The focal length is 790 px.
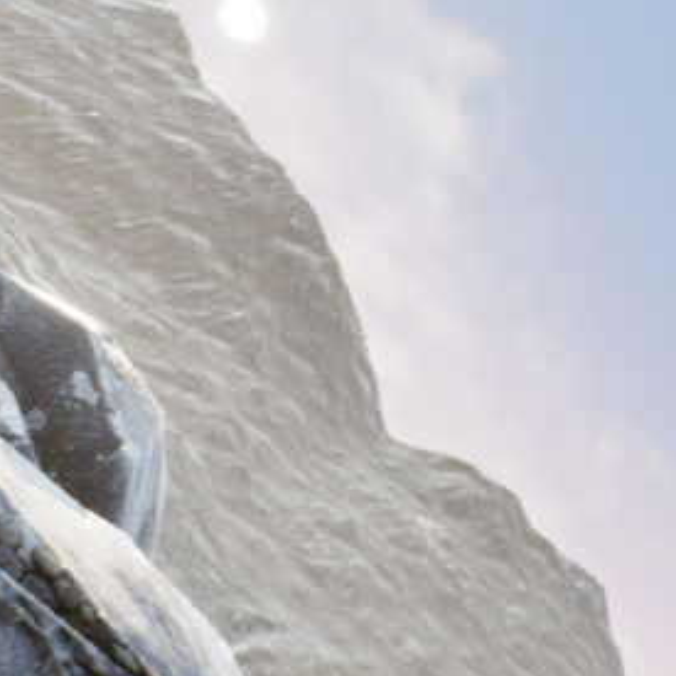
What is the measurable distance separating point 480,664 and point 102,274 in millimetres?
47972

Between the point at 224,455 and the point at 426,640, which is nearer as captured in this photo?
the point at 224,455

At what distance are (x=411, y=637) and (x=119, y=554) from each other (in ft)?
163

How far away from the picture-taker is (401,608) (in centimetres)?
6336

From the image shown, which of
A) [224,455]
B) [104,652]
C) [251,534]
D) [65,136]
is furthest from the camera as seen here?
[65,136]

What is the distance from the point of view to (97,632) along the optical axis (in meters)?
7.99

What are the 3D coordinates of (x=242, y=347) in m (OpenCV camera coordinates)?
(-8.64, 1.03, 82.16)

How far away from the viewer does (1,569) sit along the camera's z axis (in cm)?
809

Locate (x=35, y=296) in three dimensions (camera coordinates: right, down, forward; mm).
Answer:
(-6406, -920, 19066)

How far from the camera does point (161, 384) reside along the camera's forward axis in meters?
59.2

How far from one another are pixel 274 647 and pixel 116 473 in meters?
24.8

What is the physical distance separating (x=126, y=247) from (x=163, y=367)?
73.1 ft

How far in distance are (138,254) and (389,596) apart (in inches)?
1597

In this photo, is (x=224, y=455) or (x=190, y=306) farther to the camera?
(x=190, y=306)

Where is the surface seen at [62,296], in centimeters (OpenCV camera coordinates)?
(-1736, -274, 5656)

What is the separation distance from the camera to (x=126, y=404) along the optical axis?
19.0 m

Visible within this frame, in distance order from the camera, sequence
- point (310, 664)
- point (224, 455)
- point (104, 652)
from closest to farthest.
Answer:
point (104, 652), point (310, 664), point (224, 455)

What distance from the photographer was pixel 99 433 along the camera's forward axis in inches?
697

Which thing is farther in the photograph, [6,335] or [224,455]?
[224,455]

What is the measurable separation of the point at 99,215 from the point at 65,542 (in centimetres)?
7084

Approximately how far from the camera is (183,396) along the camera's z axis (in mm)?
60198

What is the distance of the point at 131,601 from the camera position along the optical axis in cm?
1338

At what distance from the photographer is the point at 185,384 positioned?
204ft
